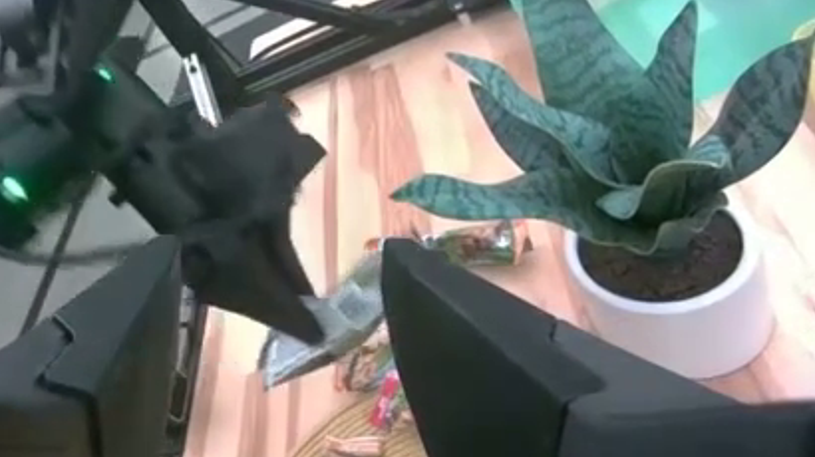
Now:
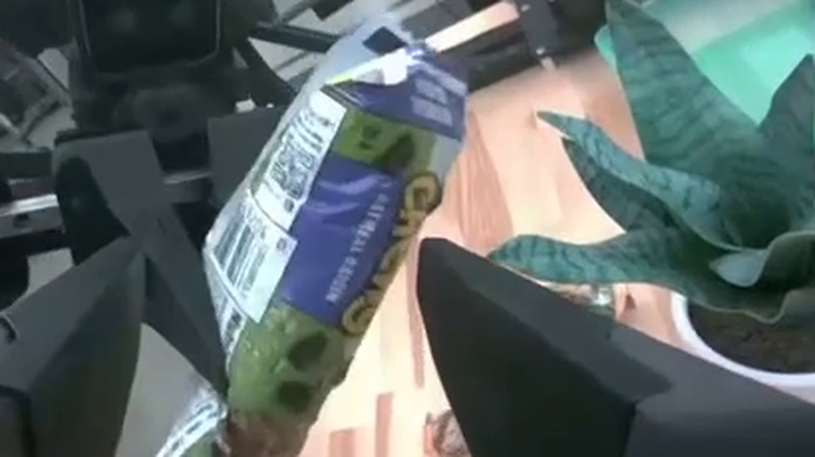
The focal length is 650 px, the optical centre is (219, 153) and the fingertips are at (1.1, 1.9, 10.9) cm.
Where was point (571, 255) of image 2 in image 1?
[472, 193]
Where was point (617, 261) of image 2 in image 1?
[514, 199]
